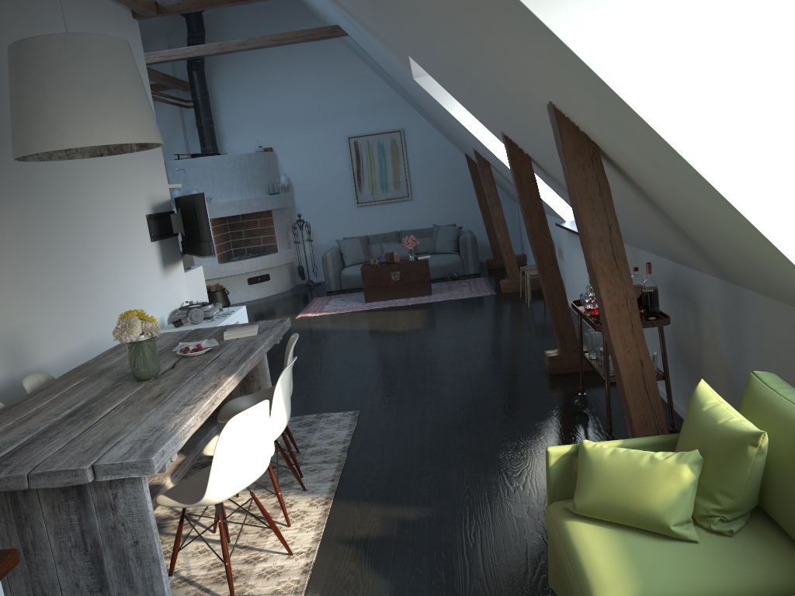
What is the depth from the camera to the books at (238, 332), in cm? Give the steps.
Opposite edges: (223, 334), (258, 328)
Physical size across the line of sight ≈ 22.5 cm
Apparent size = √((258 − 223)² + (334 − 328)²) = 36 px
Focal length ≈ 690 px
Depth = focal length × physical size / apparent size = 690 × 22.5 / 36 = 431.2 cm
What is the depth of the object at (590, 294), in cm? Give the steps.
Opposite edges: (588, 278), (598, 314)
Physical size across the line of sight ≈ 22.0 cm
Apparent size = √((598 − 588)² + (314 − 278)²) = 37 px
Depth = focal length × physical size / apparent size = 690 × 22.0 / 37 = 410.3 cm
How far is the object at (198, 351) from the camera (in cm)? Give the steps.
Opposite edges: (176, 352), (212, 347)
Physical size across the line of sight ≈ 21.2 cm
Apparent size = √((212 − 176)² + (352 − 347)²) = 36 px
Depth = focal length × physical size / apparent size = 690 × 21.2 / 36 = 406.3 cm
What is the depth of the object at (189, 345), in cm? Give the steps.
Opposite edges: (174, 348), (211, 345)
Physical size across the line of sight ≈ 22.2 cm
Apparent size = √((211 − 174)² + (348 − 345)²) = 37 px
Depth = focal length × physical size / apparent size = 690 × 22.2 / 37 = 414.0 cm
